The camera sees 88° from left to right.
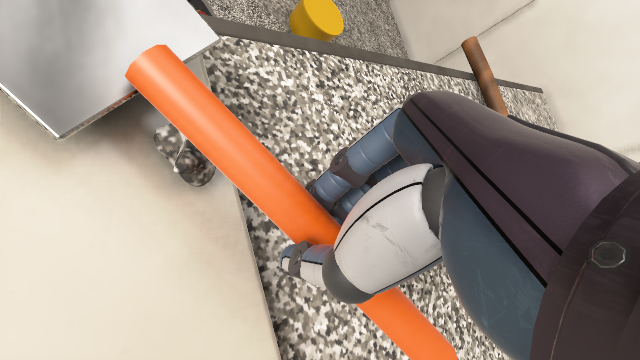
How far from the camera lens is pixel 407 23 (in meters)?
2.078

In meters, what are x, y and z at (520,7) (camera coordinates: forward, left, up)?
(1.615, -0.982, 0.845)

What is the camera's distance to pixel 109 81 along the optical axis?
123 millimetres

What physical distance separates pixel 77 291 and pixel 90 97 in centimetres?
6.9

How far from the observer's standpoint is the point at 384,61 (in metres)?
0.334

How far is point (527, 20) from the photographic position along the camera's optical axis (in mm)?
1613

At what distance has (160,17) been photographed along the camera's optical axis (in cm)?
13.9

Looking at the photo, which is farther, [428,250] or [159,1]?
[159,1]

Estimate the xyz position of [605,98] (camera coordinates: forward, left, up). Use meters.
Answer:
(1.440, -1.247, 0.356)

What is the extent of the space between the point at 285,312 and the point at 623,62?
1.854 metres

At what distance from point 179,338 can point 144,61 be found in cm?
10.6

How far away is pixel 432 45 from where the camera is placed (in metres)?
1.978

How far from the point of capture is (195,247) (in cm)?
14.5

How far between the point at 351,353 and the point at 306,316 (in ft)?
0.133

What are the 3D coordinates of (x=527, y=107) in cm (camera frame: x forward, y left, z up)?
(61.0, -38.4, 13.4)

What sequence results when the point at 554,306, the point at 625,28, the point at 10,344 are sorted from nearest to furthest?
the point at 554,306
the point at 10,344
the point at 625,28

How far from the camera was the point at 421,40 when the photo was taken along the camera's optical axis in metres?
2.024

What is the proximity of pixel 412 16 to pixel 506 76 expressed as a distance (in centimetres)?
70.5

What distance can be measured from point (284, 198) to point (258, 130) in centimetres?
9.1

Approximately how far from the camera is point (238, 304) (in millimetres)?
150

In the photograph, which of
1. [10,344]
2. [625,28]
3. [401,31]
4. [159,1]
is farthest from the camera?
[401,31]

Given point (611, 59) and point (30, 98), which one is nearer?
point (30, 98)

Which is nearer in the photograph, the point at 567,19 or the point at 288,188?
the point at 288,188
